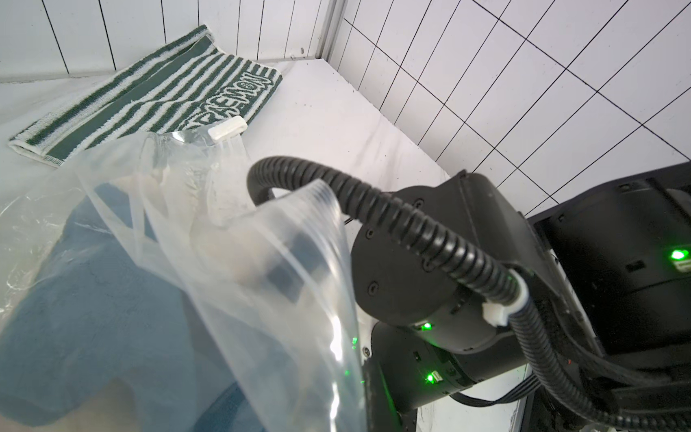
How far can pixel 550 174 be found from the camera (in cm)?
51.7

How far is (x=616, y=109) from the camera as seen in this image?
428 mm

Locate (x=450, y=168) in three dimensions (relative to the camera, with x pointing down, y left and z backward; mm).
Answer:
(-104, -246, -634)

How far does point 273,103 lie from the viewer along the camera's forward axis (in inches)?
19.89

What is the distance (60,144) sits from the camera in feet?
0.982

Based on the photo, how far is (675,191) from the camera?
11.8cm

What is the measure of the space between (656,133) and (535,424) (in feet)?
1.465

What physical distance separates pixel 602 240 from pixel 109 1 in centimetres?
56.4

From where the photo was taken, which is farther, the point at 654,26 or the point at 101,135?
the point at 654,26

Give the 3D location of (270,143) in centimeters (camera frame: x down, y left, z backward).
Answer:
(-10.9, 11.8, -44.0)

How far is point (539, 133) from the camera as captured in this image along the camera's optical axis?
1.654ft

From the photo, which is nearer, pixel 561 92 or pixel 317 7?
pixel 561 92

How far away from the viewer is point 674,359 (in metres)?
0.096

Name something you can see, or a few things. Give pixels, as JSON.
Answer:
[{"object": "clear bag", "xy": [251, 274]}]

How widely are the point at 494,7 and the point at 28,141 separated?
2.216 ft

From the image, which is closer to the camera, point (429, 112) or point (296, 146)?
point (296, 146)

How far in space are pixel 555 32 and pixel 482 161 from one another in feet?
0.758

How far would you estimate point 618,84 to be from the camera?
41.7cm
